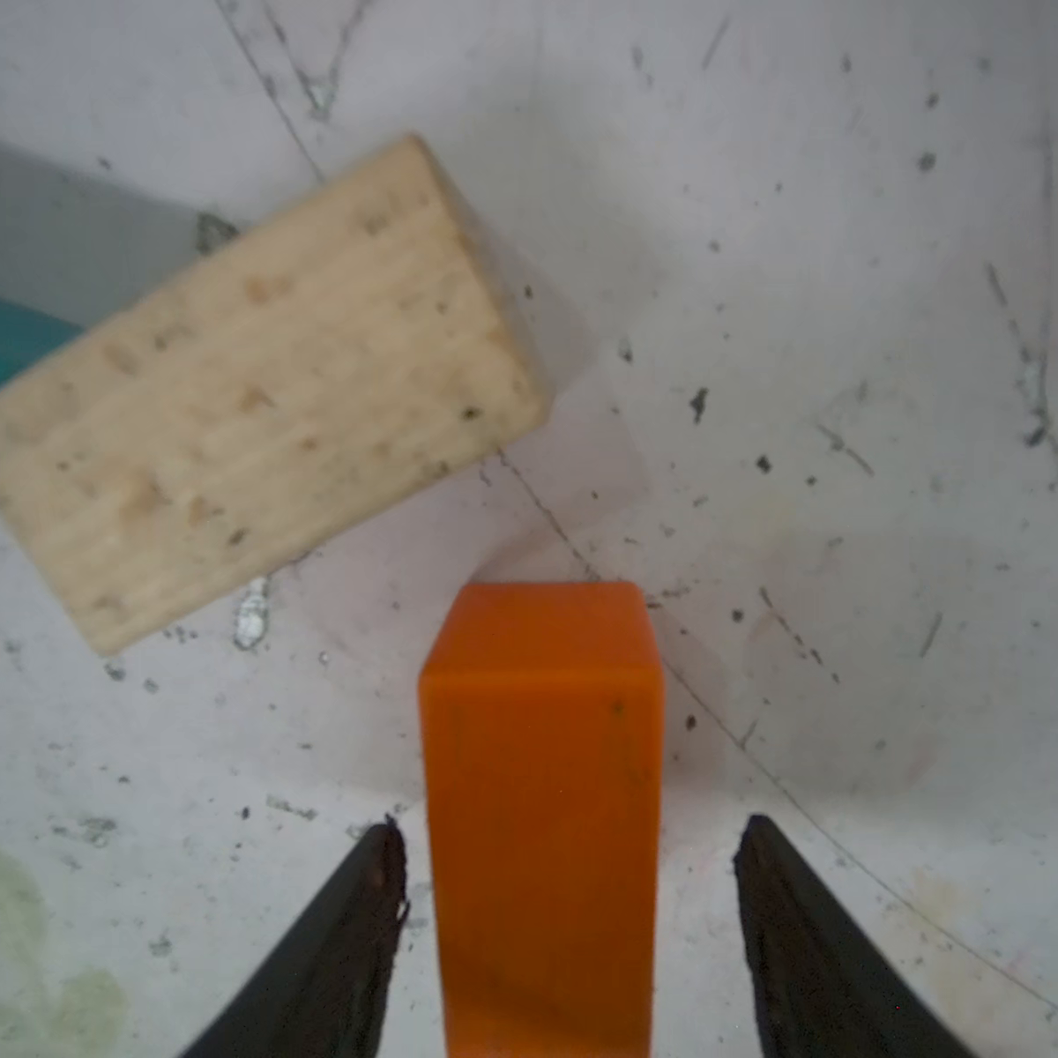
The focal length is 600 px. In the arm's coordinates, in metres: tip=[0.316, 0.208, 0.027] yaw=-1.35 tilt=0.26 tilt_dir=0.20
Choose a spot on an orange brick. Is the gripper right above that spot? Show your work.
Orange brick: at (541, 778)
Where the gripper would land: (565, 859)
Gap right in the image: about -0.004 m
Gap up in the image: about 0.025 m
Image right, in the arm's axes = (cos(yaw), sin(yaw)) = (cos(-1.35), sin(-1.35)) = (0.219, -0.976)
Image up, in the arm's axes = (-sin(yaw), cos(yaw)) = (0.976, 0.219)
Move = gap right * image right + gap up * image up = -0.004 * (0.219, -0.976) + 0.025 * (0.976, 0.219) = (0.024, 0.009) m
Goal = tip + move = (0.316, 0.208) + (0.024, 0.009) = (0.340, 0.217) m
Distance to move = sqrt(0.024^2 + 0.009^2) = 0.026 m
Lined up (within 0.02 m)? 0.026 >= 0.02, so no
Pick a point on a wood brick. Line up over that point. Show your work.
Wood brick: at (246, 394)
Where the gripper would land: (565, 859)
Gap right in the image: about -0.035 m
Gap up in the image: about 0.068 m
Image right, in the arm's axes = (cos(yaw), sin(yaw)) = (cos(-1.35), sin(-1.35)) = (0.219, -0.976)
Image up, in the arm's axes = (-sin(yaw), cos(yaw)) = (0.976, 0.219)
Move = gap right * image right + gap up * image up = -0.035 * (0.219, -0.976) + 0.068 * (0.976, 0.219) = (0.059, 0.049) m
Goal = tip + move = (0.316, 0.208) + (0.059, 0.049) = (0.375, 0.257) m
Distance to move = sqrt(0.059^2 + 0.049^2) = 0.077 m
Lined up before moving (within 0.02 m)? 0.077 >= 0.02, so no
